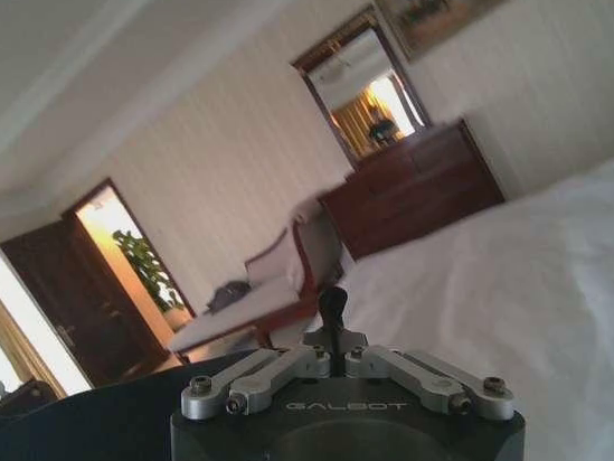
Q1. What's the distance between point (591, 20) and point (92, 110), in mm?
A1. 3986 mm

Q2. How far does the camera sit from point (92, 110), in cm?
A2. 402 cm

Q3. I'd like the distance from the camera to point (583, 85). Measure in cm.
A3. 292 cm

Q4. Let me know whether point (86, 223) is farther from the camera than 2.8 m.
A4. yes

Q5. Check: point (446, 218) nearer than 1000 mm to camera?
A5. no

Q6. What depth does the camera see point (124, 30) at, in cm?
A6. 327 cm

